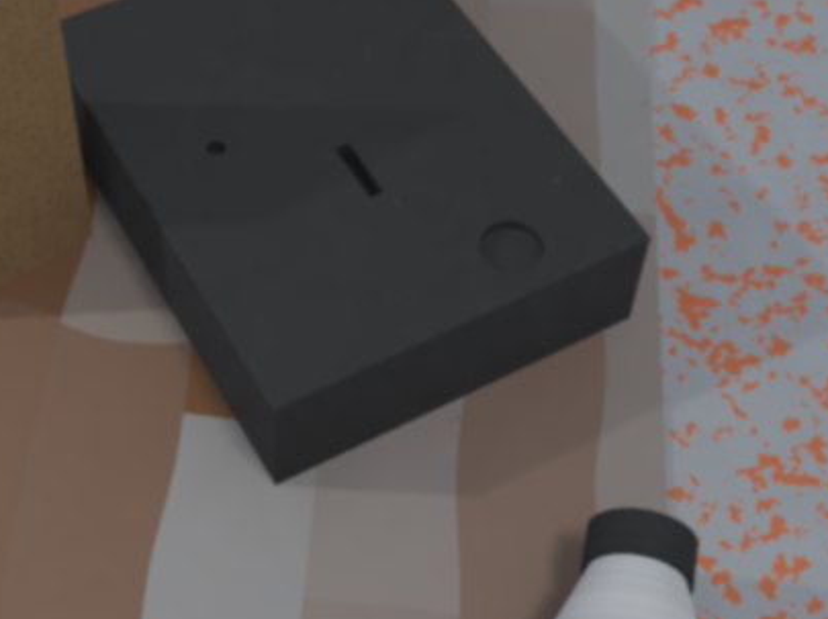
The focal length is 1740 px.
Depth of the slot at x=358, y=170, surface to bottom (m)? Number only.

0.009

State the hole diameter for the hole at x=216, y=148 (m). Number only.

0.006

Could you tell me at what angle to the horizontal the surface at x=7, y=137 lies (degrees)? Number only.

90

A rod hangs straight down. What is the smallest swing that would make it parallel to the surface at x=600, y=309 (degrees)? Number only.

0

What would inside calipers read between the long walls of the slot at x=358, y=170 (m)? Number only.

0.005

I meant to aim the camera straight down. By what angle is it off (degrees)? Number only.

35

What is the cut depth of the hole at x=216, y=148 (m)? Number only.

0.005

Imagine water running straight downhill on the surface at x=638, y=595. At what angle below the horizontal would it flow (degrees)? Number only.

20

